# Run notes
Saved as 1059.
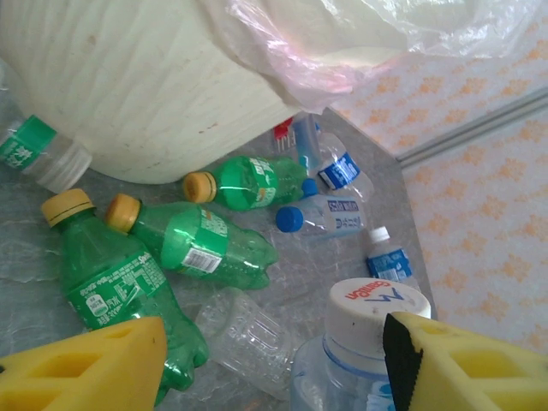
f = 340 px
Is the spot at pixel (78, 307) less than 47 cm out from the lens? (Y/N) Y
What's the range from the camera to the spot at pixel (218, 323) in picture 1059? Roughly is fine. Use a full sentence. Along the camera's viewing axis, the spot at pixel (218, 323) in picture 1059 is 29 cm out.
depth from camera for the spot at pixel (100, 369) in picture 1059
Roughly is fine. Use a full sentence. The camera is separated from the spot at pixel (100, 369) in picture 1059 by 6 cm.
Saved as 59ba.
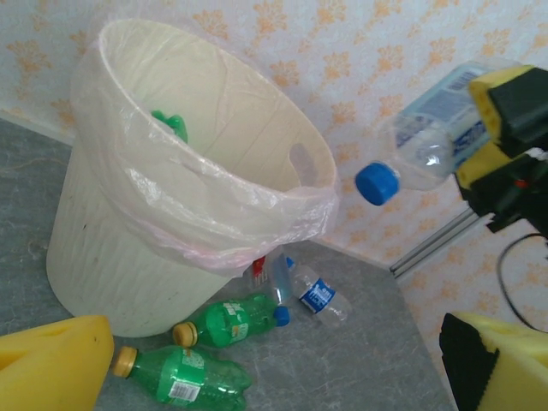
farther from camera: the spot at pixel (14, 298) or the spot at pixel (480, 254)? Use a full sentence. Between the spot at pixel (14, 298) and the spot at pixel (480, 254), the more distant from the lens is the spot at pixel (480, 254).
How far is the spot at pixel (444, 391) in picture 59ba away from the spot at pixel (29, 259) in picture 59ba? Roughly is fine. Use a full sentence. The spot at pixel (29, 259) in picture 59ba lies at a distance from the spot at pixel (444, 391) in picture 59ba of about 82 cm.
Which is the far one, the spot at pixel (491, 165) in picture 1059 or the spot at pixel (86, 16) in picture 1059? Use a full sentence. Of the spot at pixel (491, 165) in picture 1059 and the spot at pixel (86, 16) in picture 1059, the one with the larger depth is the spot at pixel (491, 165) in picture 1059.
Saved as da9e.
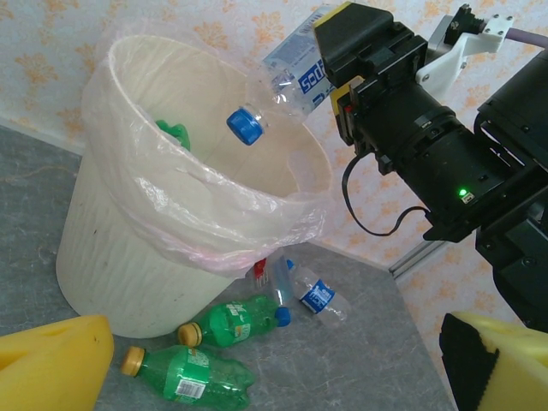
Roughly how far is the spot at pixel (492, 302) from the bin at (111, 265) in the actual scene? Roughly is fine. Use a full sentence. A string stretched from the spot at pixel (492, 302) to the bin at (111, 265) would measure 84 cm.
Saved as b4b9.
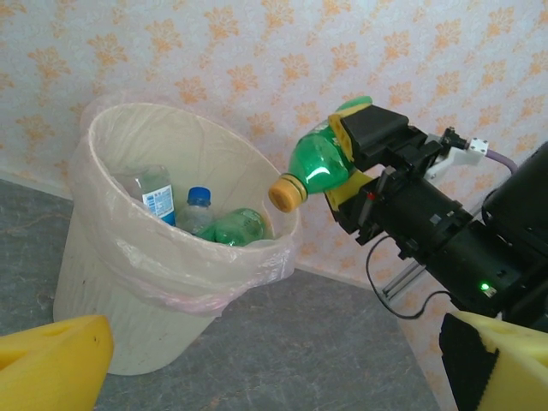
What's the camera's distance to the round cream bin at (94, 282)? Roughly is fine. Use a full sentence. In camera coordinates, the round cream bin at (94, 282) has a depth of 36 cm.
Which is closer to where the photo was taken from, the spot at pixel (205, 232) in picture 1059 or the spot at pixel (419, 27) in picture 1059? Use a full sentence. Of the spot at pixel (205, 232) in picture 1059 and the spot at pixel (419, 27) in picture 1059, the shallower in depth is the spot at pixel (419, 27) in picture 1059.
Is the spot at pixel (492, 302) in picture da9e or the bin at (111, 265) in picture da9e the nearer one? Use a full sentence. Checking the spot at pixel (492, 302) in picture da9e against the bin at (111, 265) in picture da9e, the one with less depth is the bin at (111, 265) in picture da9e.
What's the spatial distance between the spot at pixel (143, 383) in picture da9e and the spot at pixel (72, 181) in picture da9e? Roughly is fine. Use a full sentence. As the crow flies, the spot at pixel (143, 383) in picture da9e to the spot at pixel (72, 181) in picture da9e is 34 cm.
